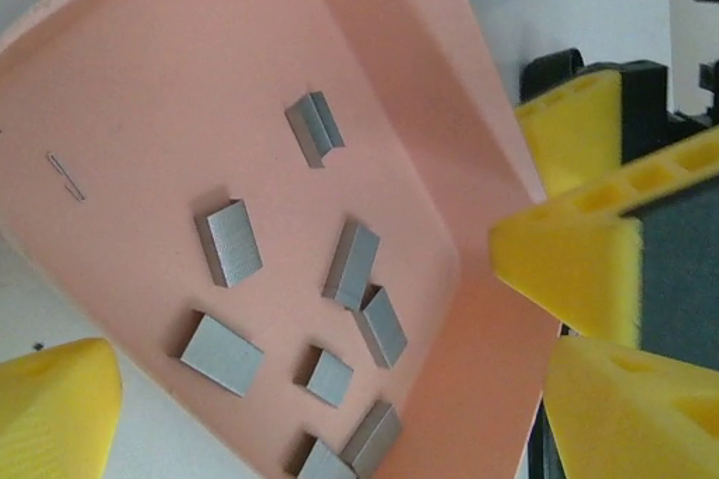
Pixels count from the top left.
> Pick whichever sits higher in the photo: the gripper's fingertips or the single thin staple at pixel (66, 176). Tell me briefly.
The single thin staple at pixel (66, 176) is higher in the photo.
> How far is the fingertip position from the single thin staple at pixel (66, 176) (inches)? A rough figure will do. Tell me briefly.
approx 3 inches
